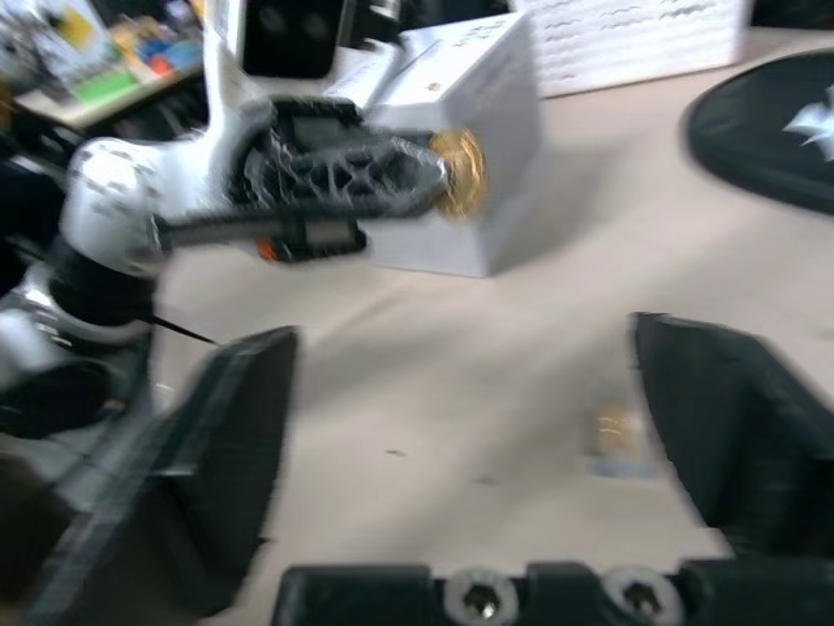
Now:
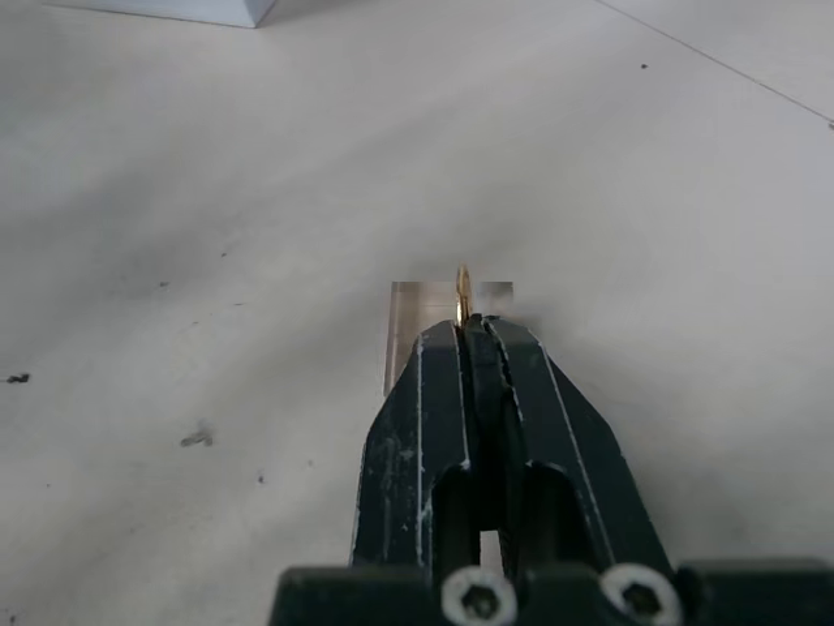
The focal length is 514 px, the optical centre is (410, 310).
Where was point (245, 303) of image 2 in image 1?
[499, 419]
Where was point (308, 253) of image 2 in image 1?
[527, 396]
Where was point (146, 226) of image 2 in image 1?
[443, 383]
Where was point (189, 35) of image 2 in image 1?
[447, 285]
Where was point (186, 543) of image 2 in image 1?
[488, 518]
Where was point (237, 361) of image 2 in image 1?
[499, 445]
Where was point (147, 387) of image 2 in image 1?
[458, 456]
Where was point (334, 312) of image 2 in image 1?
[543, 423]
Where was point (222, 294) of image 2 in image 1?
[487, 415]
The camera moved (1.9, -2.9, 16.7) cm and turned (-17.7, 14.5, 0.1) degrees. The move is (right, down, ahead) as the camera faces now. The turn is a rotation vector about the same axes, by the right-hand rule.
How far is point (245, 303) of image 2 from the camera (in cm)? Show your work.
In image 1: (499, 419)
Lens distortion: small
With the camera's turn undone = (499, 419) rotated by (17.7, -14.5, -0.1) degrees = (367, 257)
Disparity in x = 367 − 245 = 122 px
Pixels from centre = 367 − 410 = -43 px
Depth = (focal length × move right − pixels from centre × move ahead) ÷ disparity = (514 × 1.9 − (-43) × 16.7) ÷ 122 = (976.6 − (-718.1)) ÷ 122 = 1694.7 ÷ 122 = 13.9 cm
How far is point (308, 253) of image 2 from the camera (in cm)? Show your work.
In image 1: (527, 396)
Lens distortion: small
With the camera's turn undone = (527, 396) rotated by (17.7, -14.5, -0.1) degrees = (394, 235)
Disparity in x = 394 − 308 = 86 px
Pixels from centre = 394 − 410 = -16 px
Depth = (focal length × move right − pixels from centre × move ahead) ÷ disparity = (514 × 1.9 − (-16) × 16.7) ÷ 86 = (976.6 − (-267.2)) ÷ 86 = 1243.8 ÷ 86 = 14.5 cm
